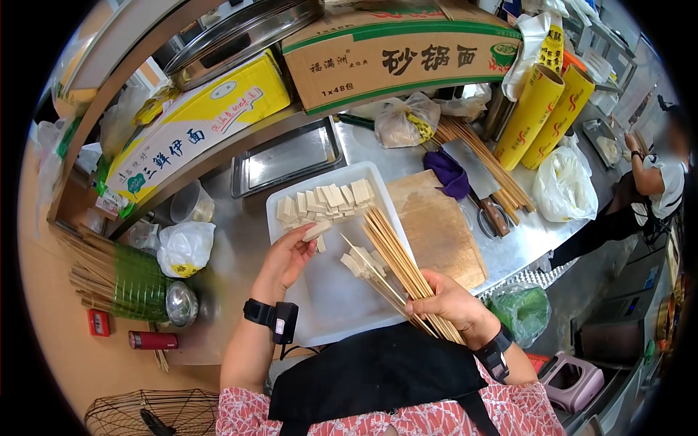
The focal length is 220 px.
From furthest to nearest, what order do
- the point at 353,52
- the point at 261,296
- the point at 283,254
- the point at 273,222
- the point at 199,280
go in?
the point at 199,280 > the point at 273,222 > the point at 283,254 > the point at 261,296 > the point at 353,52

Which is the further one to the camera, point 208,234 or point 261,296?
point 208,234

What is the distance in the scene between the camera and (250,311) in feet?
1.007

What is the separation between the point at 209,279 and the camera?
24.28 inches

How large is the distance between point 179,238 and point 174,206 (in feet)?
0.635

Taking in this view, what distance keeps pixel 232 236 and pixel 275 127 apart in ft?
1.350

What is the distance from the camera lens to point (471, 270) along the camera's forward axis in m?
0.487

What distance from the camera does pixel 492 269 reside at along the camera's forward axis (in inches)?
20.00

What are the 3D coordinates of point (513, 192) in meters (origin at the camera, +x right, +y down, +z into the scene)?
(0.463, -0.092, 0.549)

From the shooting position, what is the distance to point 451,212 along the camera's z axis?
0.545m

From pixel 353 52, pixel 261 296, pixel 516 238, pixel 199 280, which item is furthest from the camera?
pixel 199 280

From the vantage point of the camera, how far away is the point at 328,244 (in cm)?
54.1

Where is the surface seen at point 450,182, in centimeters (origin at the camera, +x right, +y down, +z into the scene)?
(24.5, -11.0, 55.5)

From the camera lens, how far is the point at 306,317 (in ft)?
1.537

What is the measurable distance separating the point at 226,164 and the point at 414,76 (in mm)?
705

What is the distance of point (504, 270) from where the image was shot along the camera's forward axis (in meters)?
0.502

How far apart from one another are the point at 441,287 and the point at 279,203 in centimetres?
39.8

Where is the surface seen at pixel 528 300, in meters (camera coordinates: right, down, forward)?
(1.059, 0.482, 1.035)

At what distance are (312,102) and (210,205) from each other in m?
0.573

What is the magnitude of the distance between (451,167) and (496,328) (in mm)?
450

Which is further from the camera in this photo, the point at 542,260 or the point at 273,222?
the point at 542,260

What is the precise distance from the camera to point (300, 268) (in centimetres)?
39.8
